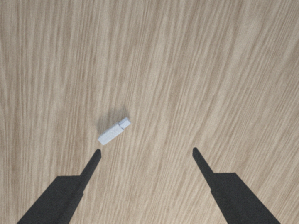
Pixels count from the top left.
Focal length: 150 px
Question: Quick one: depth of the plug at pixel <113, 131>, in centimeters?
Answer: Maybe 22.3 centimeters.

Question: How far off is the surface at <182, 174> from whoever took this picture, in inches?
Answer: 10.5 inches or so.

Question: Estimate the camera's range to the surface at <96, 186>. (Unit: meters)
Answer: It's roughly 0.262 meters from the lens.

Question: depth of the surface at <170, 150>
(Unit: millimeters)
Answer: Its depth is about 253 millimeters.

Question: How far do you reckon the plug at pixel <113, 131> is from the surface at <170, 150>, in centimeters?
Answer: About 10.1 centimeters.

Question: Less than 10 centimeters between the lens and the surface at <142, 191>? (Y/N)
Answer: N

